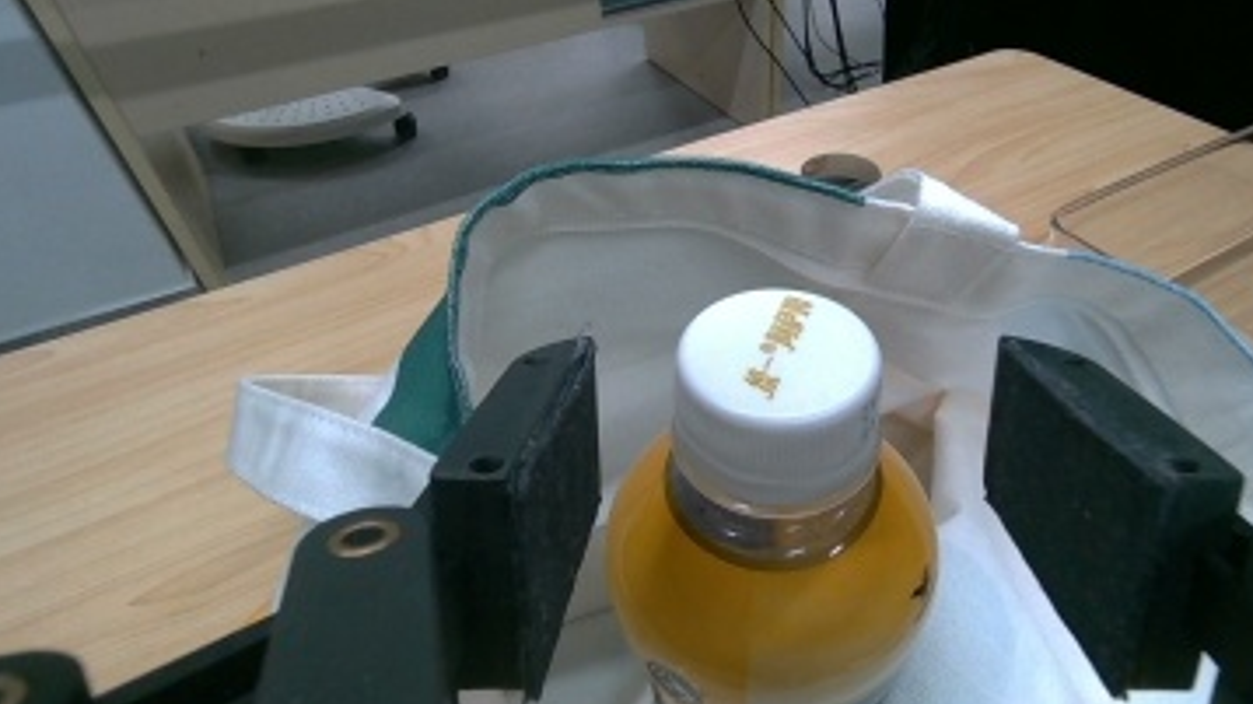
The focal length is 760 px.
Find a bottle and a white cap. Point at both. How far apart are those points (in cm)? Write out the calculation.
Bottle: pixel (771, 569), depth ≈ 11.5 cm
White cap: pixel (778, 352), depth ≈ 10.7 cm
Gap across the image ≈ 3.3 cm
Depth gap = 11.5 - 10.7 = 0.8 cm
Distance = sqrt(gap across the image^2 + depth gap^2) = sqrt(3.3^2 + 0.8^2) = 3.4 cm
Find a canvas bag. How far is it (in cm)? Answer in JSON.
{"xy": [607, 243], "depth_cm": 18.8}
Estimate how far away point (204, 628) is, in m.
0.255
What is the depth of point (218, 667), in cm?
6.1
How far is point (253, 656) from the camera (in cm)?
6.3
